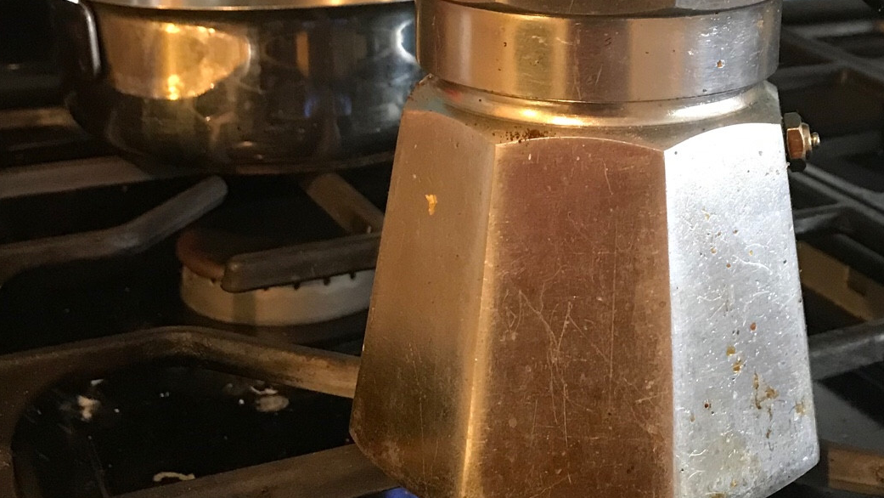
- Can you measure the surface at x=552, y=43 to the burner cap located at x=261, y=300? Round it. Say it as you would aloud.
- Twenty-one centimetres
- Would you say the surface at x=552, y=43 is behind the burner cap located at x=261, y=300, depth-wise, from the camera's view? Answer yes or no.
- No
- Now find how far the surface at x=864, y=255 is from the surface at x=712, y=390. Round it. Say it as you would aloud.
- Seventeen centimetres
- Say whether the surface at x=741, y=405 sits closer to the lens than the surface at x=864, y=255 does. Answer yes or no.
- Yes
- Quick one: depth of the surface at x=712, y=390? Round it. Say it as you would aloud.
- Sixty-one centimetres
